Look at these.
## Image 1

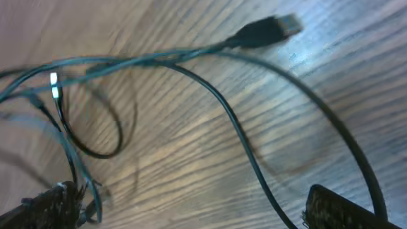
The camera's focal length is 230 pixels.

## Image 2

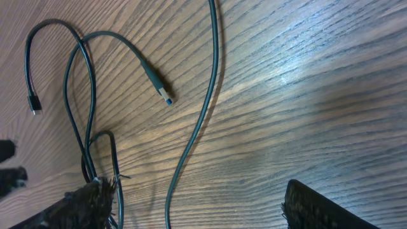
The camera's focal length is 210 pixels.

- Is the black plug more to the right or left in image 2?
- left
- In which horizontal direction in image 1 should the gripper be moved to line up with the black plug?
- right
